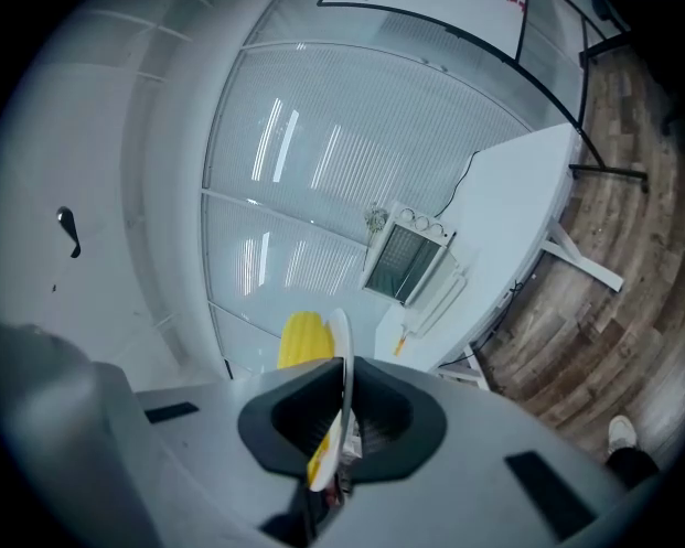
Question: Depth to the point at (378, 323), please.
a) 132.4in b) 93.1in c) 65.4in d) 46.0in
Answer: d

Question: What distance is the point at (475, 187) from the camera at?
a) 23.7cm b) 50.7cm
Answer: b

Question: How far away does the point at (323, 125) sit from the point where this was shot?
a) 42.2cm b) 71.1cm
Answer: b

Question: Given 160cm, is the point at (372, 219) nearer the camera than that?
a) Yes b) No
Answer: a

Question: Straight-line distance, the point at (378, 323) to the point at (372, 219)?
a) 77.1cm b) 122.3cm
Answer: a

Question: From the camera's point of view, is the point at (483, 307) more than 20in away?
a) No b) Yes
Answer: a

